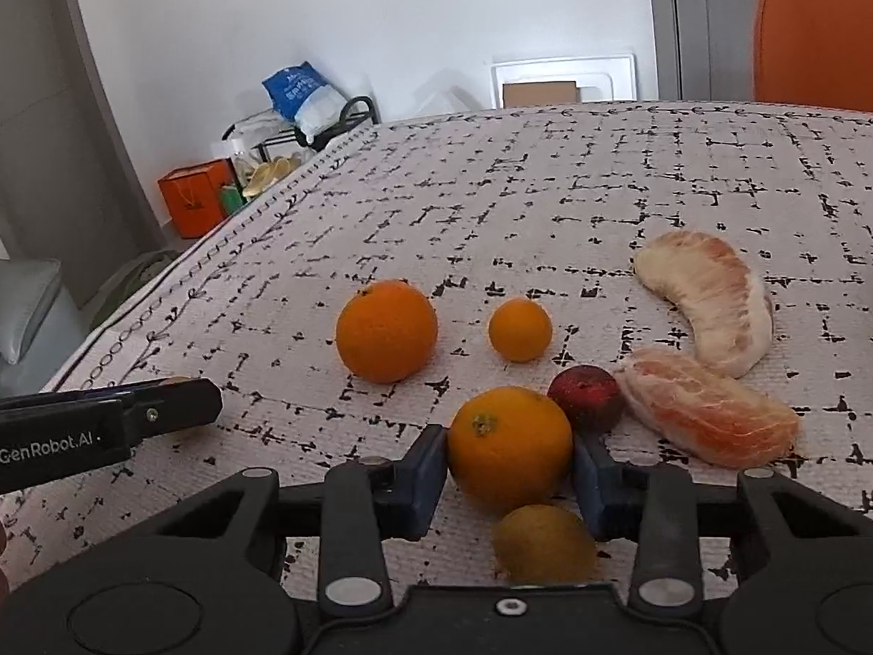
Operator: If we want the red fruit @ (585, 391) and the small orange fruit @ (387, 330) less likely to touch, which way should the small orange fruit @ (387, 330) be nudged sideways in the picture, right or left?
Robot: Left.
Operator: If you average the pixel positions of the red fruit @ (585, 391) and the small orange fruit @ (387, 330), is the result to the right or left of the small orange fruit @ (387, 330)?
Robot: Right.
